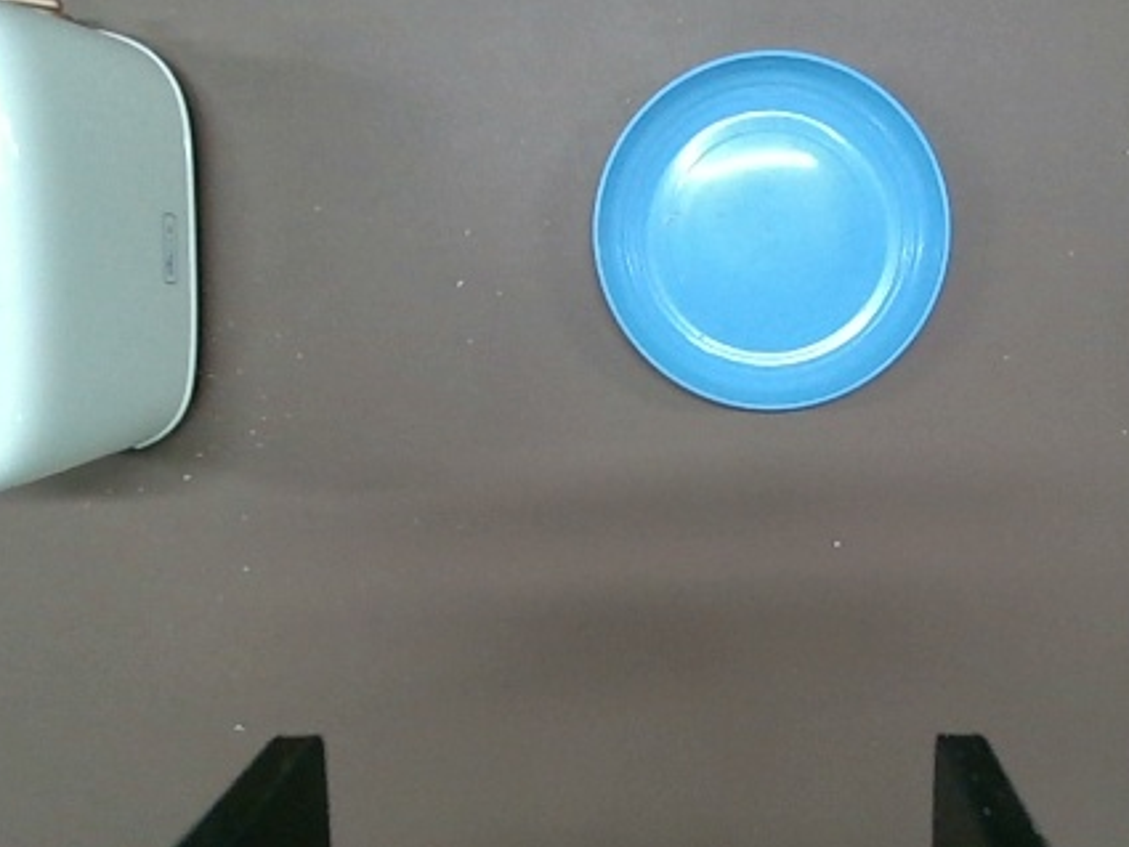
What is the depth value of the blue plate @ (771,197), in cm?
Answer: 58.8 cm
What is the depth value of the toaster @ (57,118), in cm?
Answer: 45.2 cm
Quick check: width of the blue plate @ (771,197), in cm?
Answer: 19.9 cm
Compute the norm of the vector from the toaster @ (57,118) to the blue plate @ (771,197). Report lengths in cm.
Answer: 35.3 cm
